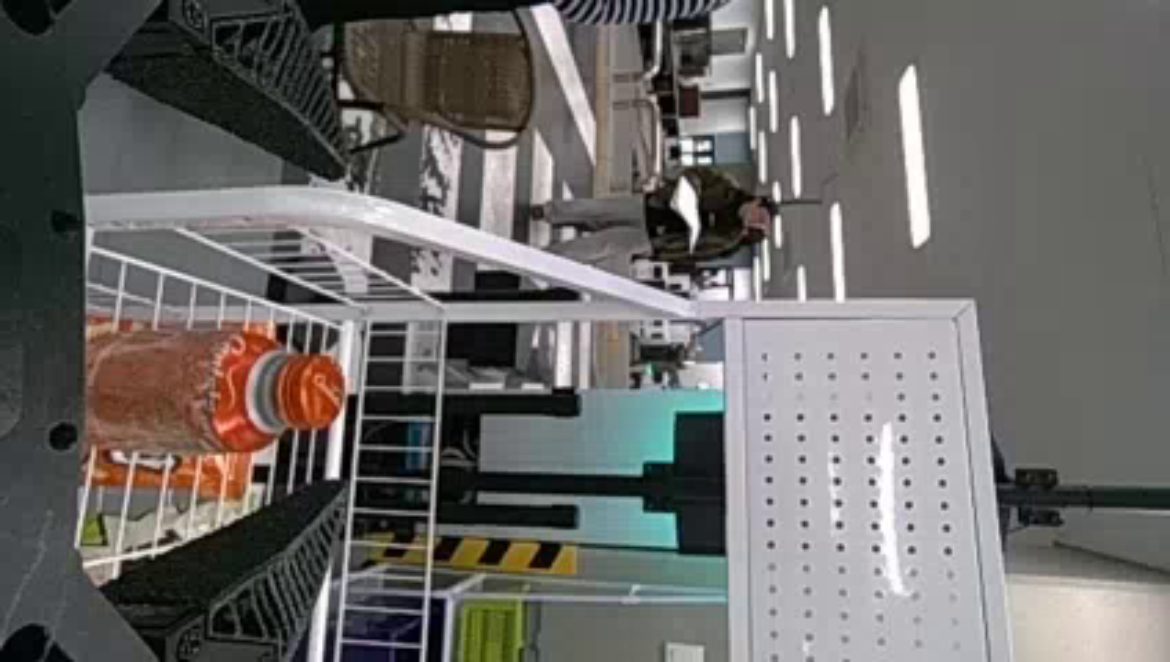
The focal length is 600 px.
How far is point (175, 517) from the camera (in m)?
0.517
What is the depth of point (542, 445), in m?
2.209
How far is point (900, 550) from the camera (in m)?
0.432
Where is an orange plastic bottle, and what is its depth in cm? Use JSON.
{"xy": [180, 390], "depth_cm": 28.4}
